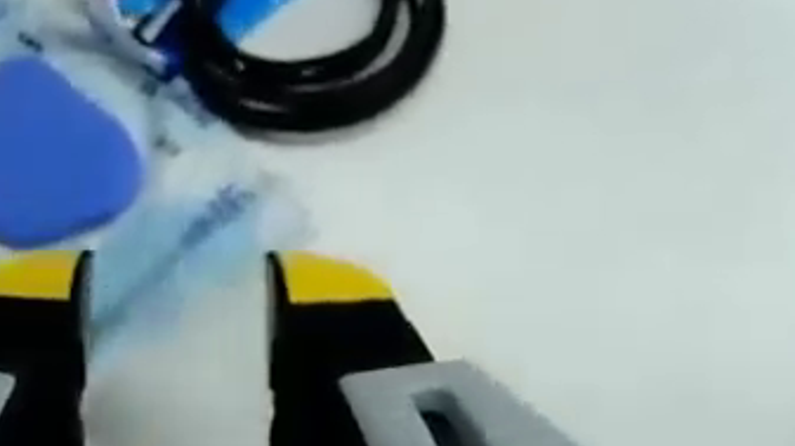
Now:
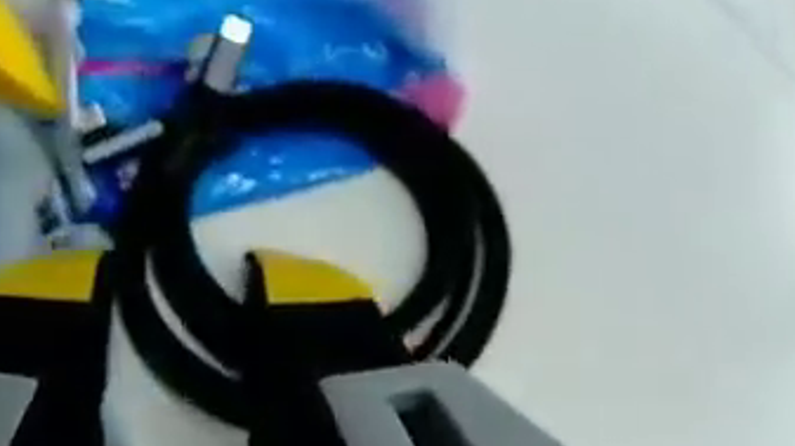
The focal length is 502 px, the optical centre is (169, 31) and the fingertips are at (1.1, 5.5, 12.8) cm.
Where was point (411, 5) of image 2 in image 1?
out of view
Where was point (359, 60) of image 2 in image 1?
out of view
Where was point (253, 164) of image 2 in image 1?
out of view
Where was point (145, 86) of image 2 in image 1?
out of view
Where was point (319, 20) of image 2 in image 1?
out of view
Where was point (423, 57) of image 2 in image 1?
out of view
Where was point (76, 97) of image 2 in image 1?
[118, 12]
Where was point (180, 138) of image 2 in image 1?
[193, 1]
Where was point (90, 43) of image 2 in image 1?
out of view
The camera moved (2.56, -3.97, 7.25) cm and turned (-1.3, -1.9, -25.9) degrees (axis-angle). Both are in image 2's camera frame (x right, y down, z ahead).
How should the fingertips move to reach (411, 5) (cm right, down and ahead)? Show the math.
In image 1: out of view, so can't triangulate
Estimated depth ~ 15.7 cm
Right of the camera ~ 8.3 cm
Down from the camera ~ -0.9 cm
From the fingertips = (right, down, depth) - fingertips = (8.3, -0.9, 15.7) - (1.1, 5.5, 12.8) = (7.2, -6.4, 2.9) cm
Is that point where the fingertips would close? no
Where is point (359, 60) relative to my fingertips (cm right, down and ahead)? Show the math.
In image 1: out of view, so can't triangulate
Estimated depth ~ 16.0 cm
Right of the camera ~ 6.4 cm
Down from the camera ~ 1.0 cm
From the fingertips = (right, down, depth) - fingertips = (6.4, 1.0, 16.0) - (1.1, 5.5, 12.8) = (5.3, -4.5, 3.2) cm
Is that point where the fingertips would close? no
